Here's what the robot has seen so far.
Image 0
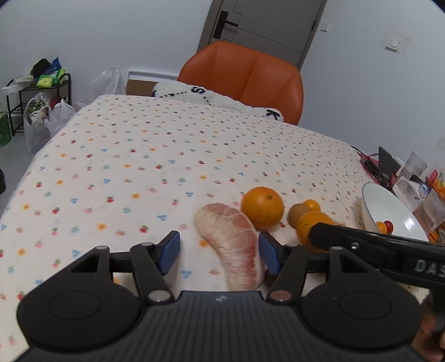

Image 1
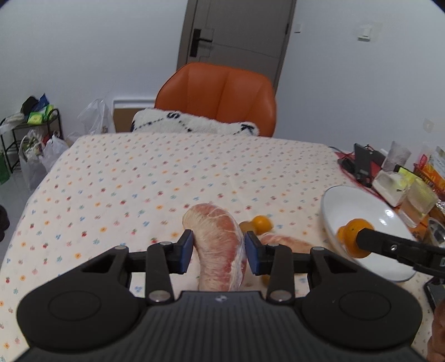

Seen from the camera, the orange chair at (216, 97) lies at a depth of 78.8 cm.
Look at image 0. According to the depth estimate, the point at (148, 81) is 133.9 cm from the camera.
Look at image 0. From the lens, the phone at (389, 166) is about 42.9 cm away.
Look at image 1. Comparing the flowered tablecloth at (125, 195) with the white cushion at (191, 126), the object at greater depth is the white cushion.
